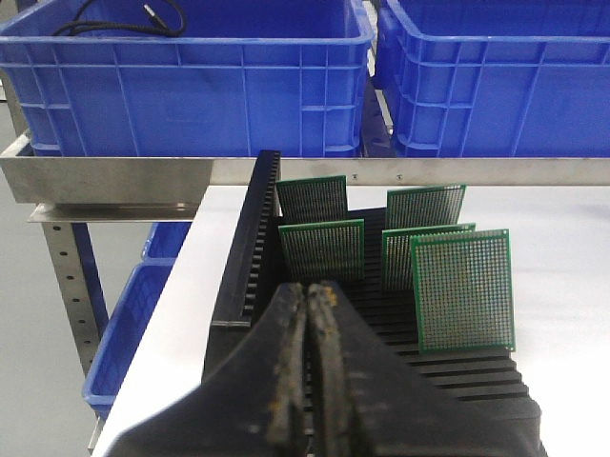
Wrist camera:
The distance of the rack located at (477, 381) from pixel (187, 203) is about 44.0 centimetres.
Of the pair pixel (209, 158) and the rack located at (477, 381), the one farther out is pixel (209, 158).
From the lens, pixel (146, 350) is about 34.5 centimetres away.
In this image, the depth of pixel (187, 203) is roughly 62.0 centimetres.
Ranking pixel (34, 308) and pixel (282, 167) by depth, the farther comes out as pixel (34, 308).
